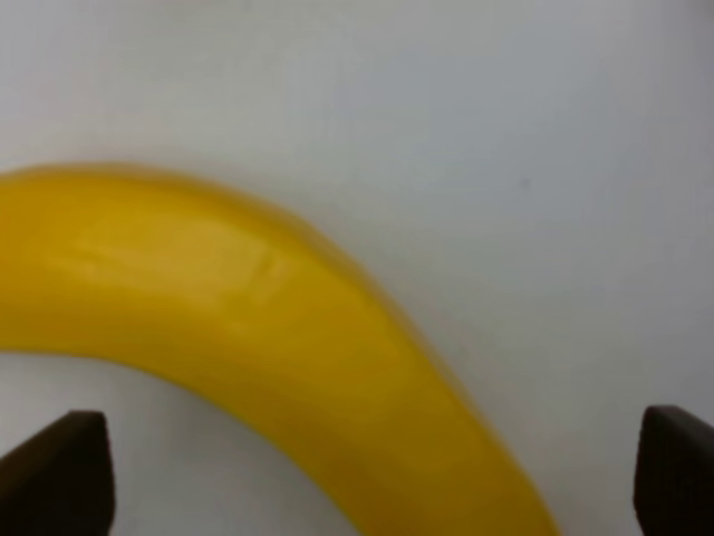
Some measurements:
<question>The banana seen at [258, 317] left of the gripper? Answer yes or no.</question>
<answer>yes</answer>
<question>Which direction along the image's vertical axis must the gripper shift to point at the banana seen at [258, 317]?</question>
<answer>up</answer>
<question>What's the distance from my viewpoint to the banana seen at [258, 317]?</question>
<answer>4.6 inches</answer>
